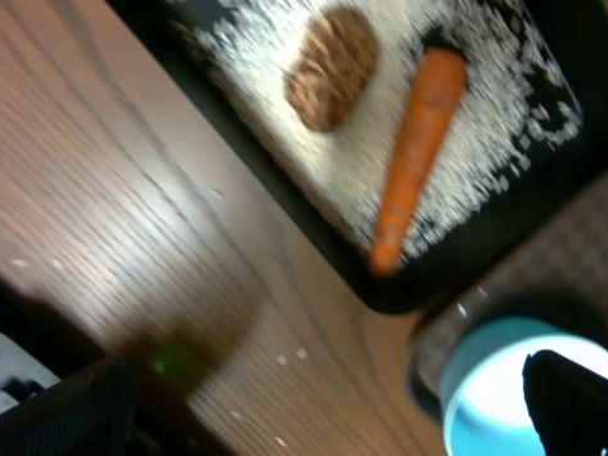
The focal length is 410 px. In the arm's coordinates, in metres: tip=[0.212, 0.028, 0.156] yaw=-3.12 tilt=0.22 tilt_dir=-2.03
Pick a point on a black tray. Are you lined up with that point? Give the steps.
Black tray: pixel (574, 23)
Spot straight below the gripper: (303, 222)
Gap right in the picture: about 0.141 m
Gap up in the picture: about 0.108 m
Picture right, in the arm's axes = (cos(yaw), sin(yaw)) = (cos(-3.12), sin(-3.12)) = (-1.000, -0.022)
Picture up, in the arm's axes = (-sin(yaw), cos(yaw)) = (0.022, -1.000)
Move = gap right * picture right + gap up * picture up = 0.141 * (-1.000, -0.022) + 0.108 * (0.022, -1.000) = (-0.139, -0.111) m
Goal = tip + move = (0.212, 0.028) + (-0.139, -0.111) = (0.073, -0.083) m
Distance to move = sqrt((-0.139)^2 + (-0.111)^2) = 0.178 m
Lined up (within 0.02 m)? 0.178 >= 0.02, so no
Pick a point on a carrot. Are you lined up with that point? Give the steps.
Carrot: pixel (438, 82)
Spot straight below the gripper: (303, 222)
Gap right in the picture: about 0.069 m
Gap up in the picture: about 0.077 m
Picture right, in the arm's axes = (cos(yaw), sin(yaw)) = (cos(-3.12), sin(-3.12)) = (-1.000, -0.022)
Picture up, in the arm's axes = (-sin(yaw), cos(yaw)) = (0.022, -1.000)
Move = gap right * picture right + gap up * picture up = 0.069 * (-1.000, -0.022) + 0.077 * (0.022, -1.000) = (-0.067, -0.079) m
Goal = tip + move = (0.212, 0.028) + (-0.067, -0.079) = (0.145, -0.051) m
Distance to move = sqrt((-0.067)^2 + (-0.079)^2) = 0.104 m
Lined up (within 0.02 m)? 0.104 >= 0.02, so no
